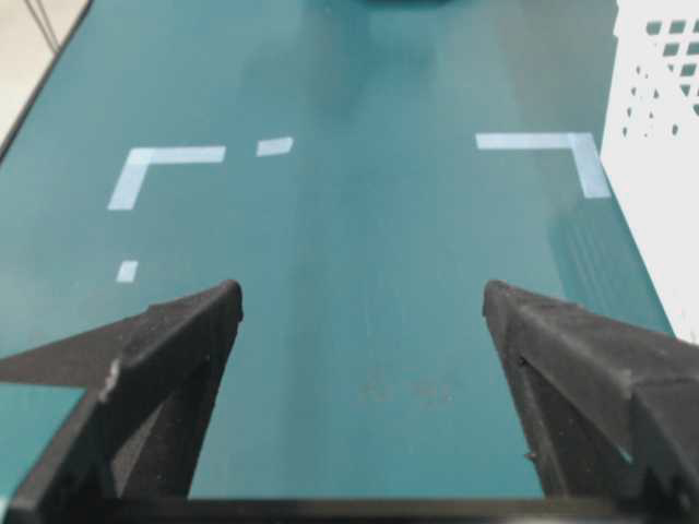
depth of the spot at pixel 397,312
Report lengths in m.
Its depth is about 0.430 m.
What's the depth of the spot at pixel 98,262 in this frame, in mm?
About 471 mm.
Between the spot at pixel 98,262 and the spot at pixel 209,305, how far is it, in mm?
They're about 366 mm apart.
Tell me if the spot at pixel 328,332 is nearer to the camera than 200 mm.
No.
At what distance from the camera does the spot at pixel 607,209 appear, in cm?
Approximately 48.2 cm.
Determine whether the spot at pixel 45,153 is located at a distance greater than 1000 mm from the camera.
No.
